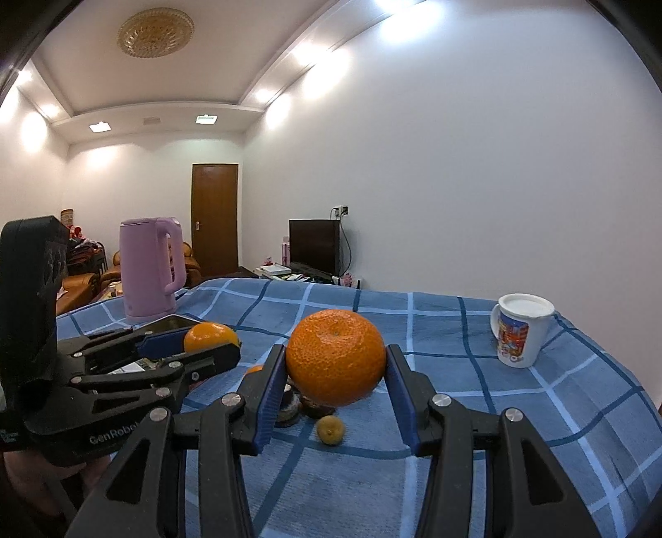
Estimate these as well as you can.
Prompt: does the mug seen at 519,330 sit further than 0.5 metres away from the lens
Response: nope

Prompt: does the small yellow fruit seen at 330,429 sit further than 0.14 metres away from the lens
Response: yep

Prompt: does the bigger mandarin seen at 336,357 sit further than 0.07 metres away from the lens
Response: yep

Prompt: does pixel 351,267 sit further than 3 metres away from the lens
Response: nope

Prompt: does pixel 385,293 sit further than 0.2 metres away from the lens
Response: yep

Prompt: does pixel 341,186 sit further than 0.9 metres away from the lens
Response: yep

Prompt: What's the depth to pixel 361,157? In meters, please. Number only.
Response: 1.738

